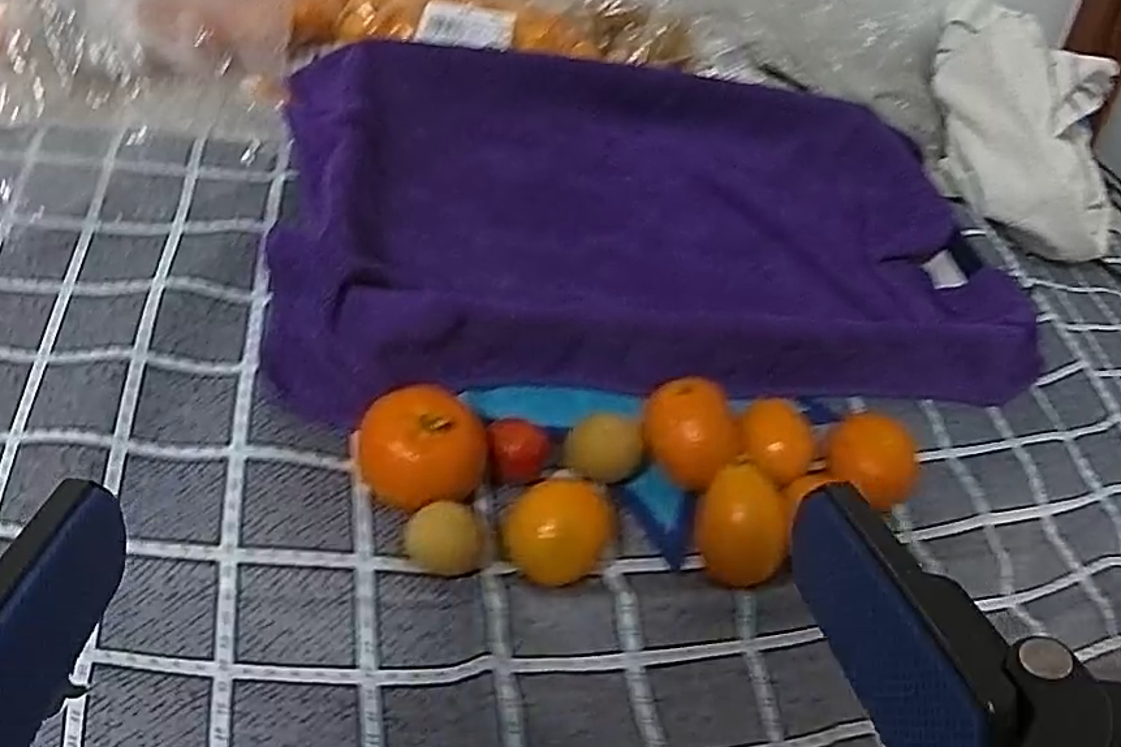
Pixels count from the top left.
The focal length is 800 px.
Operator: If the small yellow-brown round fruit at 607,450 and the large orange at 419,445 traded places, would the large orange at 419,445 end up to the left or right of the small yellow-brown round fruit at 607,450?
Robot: Right
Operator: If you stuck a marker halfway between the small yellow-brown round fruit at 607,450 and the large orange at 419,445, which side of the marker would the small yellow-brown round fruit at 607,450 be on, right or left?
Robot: Right
